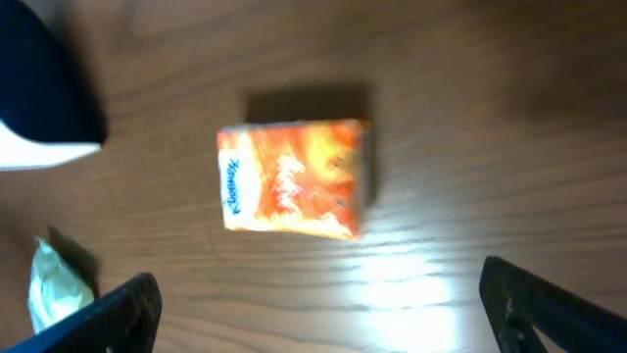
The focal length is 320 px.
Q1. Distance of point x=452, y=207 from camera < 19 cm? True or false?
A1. True

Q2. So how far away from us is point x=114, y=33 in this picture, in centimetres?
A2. 20.9

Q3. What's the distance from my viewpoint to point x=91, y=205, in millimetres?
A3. 274

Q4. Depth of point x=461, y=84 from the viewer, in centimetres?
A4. 13.7

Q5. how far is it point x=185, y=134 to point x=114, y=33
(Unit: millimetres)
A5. 83

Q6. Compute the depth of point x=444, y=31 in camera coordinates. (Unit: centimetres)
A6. 13.4

